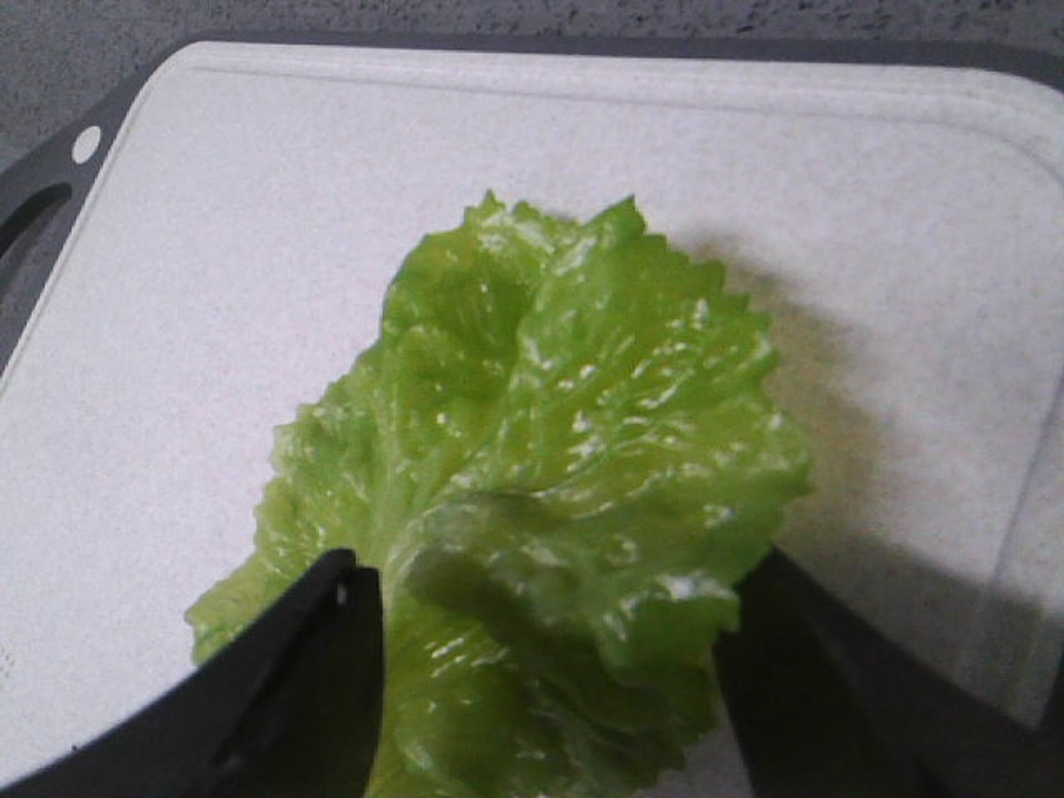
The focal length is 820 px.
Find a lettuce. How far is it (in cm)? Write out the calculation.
Pixel: (559, 458)
Edge pixels: (382, 734), (720, 264)
Span in pixels = √((720 - 382)² + (734 - 264)²) = 579 px
Actual span ≈ 8.5 cm
Distance from the camera = focal length · actual span / span in pixels = 820 · 8.5 / 579 = 12.0 cm
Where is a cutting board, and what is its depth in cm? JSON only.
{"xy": [881, 203], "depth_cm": 13.8}
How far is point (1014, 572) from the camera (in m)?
0.112
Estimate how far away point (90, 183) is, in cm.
28.5
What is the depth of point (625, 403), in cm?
12.3
